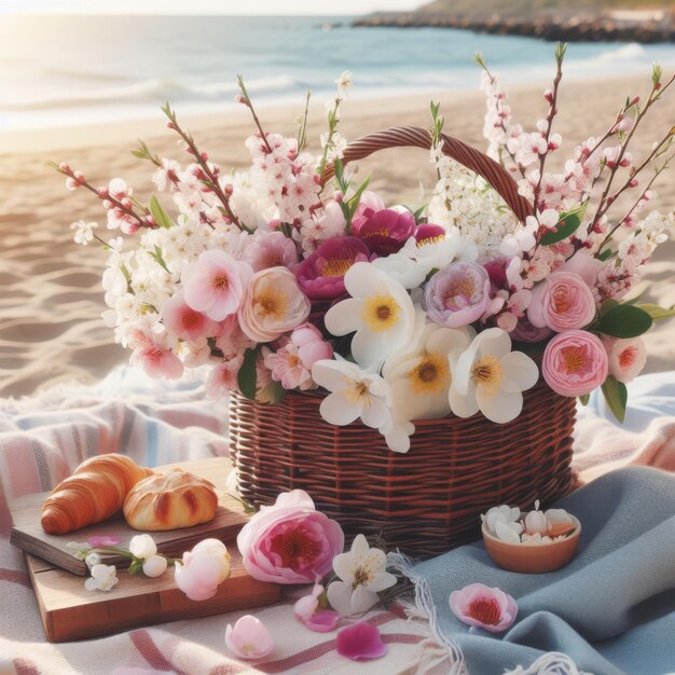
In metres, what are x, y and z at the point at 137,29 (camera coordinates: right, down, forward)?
(-1.99, -3.07, 9.30)

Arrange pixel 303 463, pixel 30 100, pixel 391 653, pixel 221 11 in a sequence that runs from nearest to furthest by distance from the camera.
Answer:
pixel 391 653 → pixel 303 463 → pixel 30 100 → pixel 221 11

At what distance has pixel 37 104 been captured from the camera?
6824 mm

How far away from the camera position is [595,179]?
3.60 ft

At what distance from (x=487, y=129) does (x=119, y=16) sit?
9279mm

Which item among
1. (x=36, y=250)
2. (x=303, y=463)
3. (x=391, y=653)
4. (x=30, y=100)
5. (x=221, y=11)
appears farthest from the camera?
(x=221, y=11)

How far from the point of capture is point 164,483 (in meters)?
1.11

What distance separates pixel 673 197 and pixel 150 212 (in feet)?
12.3

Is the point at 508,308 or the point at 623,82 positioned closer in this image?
the point at 508,308

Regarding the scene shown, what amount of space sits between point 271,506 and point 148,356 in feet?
0.74

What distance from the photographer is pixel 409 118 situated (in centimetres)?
607

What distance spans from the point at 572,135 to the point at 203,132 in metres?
2.28

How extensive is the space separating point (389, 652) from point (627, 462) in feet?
2.08

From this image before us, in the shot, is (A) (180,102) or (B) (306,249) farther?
(A) (180,102)

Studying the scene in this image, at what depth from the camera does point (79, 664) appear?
91 centimetres

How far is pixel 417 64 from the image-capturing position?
30.2 ft

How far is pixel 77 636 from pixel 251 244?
17.8 inches

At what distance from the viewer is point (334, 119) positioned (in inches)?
40.2

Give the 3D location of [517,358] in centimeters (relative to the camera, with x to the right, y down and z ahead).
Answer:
(19, 2, 100)

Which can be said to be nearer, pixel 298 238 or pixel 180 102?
pixel 298 238

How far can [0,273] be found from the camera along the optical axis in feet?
11.6

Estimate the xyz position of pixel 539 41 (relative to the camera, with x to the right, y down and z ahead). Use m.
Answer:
(2.32, -3.39, 10.70)

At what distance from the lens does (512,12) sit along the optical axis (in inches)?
476
